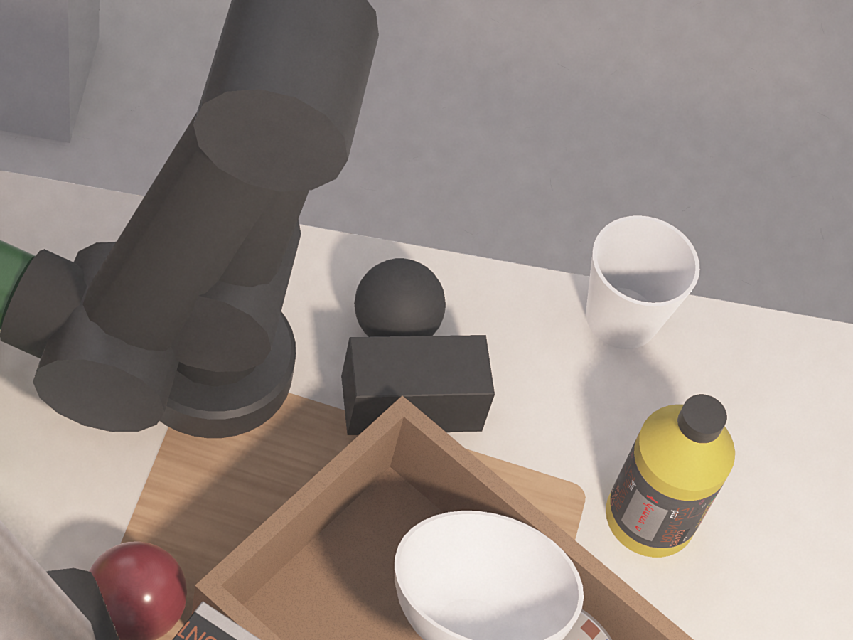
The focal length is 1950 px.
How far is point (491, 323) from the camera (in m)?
1.464
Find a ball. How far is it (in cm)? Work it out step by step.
Pixel: (399, 300)
Endpoints: (354, 298), (444, 296)
Size in pixels = sqrt((444 - 354)^2 + (298 - 296)^2) = 90 px
True size ≈ 6.5 cm
Depth = focal length * true size / size in pixels = 1950 * 6.5 / 90 = 140.8 cm
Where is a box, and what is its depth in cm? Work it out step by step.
Pixel: (420, 377)
Endpoints: (343, 386), (493, 382)
Size in pixels = sqrt((493 - 343)^2 + (386 - 382)^2) = 150 px
True size ≈ 10.7 cm
Depth = focal length * true size / size in pixels = 1950 * 10.7 / 150 = 139.1 cm
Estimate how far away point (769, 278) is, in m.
2.721
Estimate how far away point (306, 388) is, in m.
1.410
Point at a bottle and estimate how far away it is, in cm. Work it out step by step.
Pixel: (671, 477)
Endpoints: (629, 452), (716, 495)
Size in pixels = sqrt((716 - 629)^2 + (495 - 452)^2) = 97 px
True size ≈ 6.4 cm
Depth = focal length * true size / size in pixels = 1950 * 6.4 / 97 = 128.7 cm
